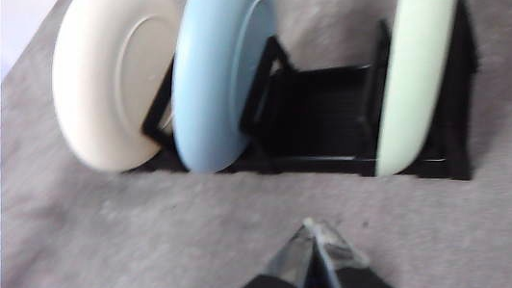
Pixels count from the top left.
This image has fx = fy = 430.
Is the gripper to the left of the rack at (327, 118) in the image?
Yes
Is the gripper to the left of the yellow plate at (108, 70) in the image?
No
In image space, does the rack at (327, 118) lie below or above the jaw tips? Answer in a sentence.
In the picture, the rack at (327, 118) is above the jaw tips.
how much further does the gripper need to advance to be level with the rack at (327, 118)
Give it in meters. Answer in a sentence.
The approach-axis offset between the TCP and the rack at (327, 118) is 0.298 m.
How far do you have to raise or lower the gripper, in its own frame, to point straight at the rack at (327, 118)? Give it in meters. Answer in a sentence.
For the arm to point straight at the rack at (327, 118), its up/down shift in the gripper's own frame is 0.054 m down.
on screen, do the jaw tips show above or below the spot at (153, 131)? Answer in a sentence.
The jaw tips appear below the spot at (153, 131) in the photo.
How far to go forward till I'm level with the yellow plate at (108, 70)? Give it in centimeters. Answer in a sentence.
Depth-wise, along the approach, the yellow plate at (108, 70) lies in front of the fingers by 26.5 cm.
